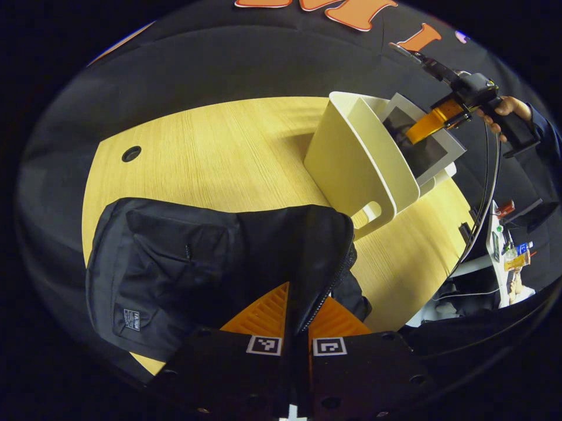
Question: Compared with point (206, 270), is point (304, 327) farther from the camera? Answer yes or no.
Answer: no

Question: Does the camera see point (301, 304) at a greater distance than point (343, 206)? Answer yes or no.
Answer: no

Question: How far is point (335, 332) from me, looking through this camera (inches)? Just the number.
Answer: 3.0

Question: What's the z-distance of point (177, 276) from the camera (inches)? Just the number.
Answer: 9.9

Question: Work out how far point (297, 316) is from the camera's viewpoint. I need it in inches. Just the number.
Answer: 3.7

